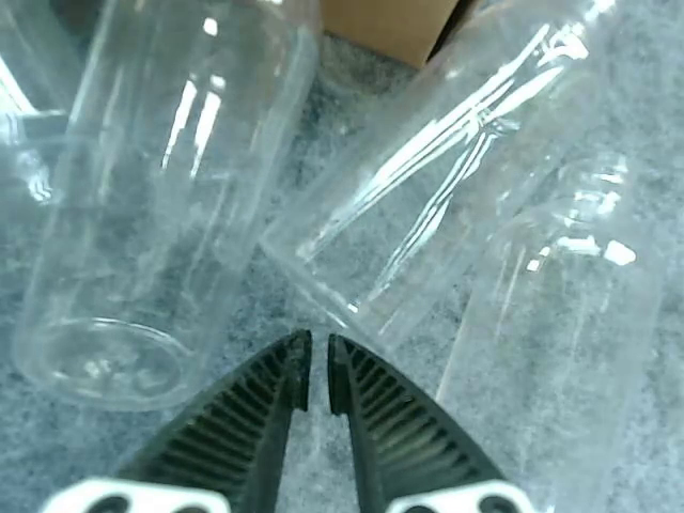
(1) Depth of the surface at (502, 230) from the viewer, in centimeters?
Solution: roughly 14.2 cm
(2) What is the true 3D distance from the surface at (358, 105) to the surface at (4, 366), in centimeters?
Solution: roughly 11.7 cm
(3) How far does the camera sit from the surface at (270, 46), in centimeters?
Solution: roughly 14.0 cm
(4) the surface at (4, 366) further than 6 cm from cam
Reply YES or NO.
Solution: YES
